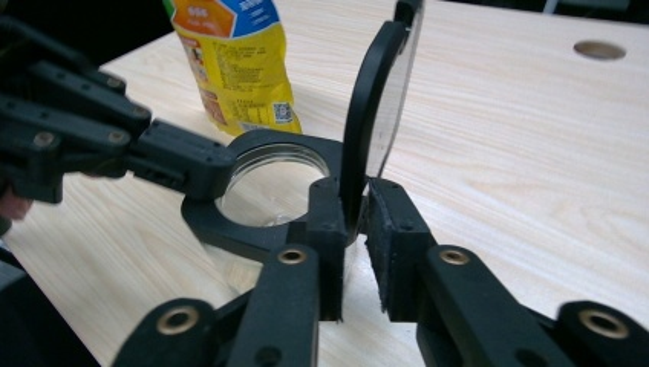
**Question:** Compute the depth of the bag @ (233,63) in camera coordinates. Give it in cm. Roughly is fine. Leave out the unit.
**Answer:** 25

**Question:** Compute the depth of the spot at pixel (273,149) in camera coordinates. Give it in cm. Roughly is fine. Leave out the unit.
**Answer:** 18

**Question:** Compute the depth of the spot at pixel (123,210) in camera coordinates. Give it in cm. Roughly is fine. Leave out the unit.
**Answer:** 27

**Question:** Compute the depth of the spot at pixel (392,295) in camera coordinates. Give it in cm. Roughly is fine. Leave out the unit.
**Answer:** 8

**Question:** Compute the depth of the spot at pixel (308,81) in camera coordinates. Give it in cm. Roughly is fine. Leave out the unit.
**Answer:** 38

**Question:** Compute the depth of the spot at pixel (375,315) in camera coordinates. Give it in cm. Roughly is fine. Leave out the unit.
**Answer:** 20

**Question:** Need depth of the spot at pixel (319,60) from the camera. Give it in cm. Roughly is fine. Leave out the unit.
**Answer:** 42

